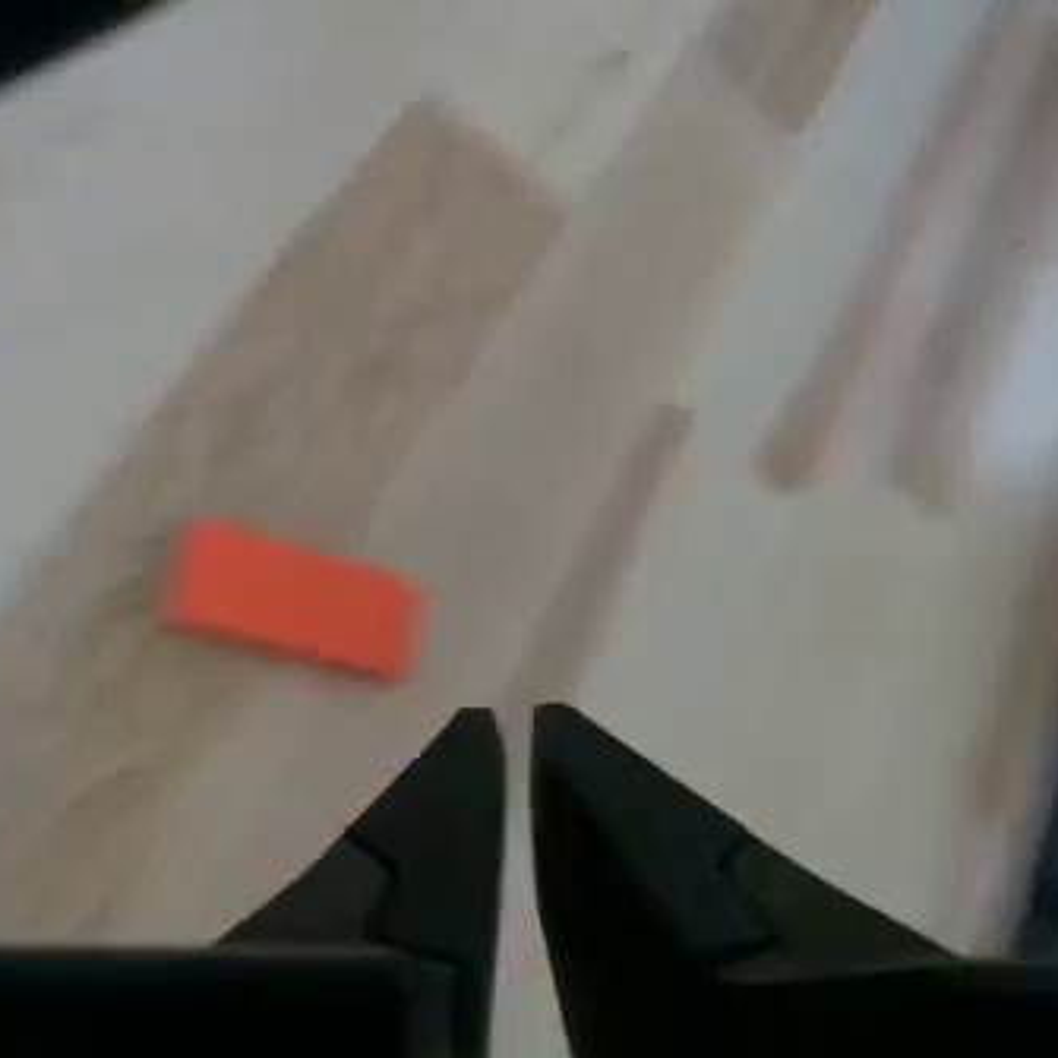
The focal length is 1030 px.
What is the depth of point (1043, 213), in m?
0.330
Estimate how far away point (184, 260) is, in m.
0.212
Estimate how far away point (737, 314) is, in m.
0.267
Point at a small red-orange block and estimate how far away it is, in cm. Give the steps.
Position in the image: (270, 595)
Edge pixels: (170, 568), (419, 630)
Size in the image = √((419 − 170)² + (630 − 568)²) = 257 px
Actual size ≈ 5.0 cm
Distance from the camera = focal length × actual size / size in the image = 1030 × 5.0 / 257 = 20.0 cm
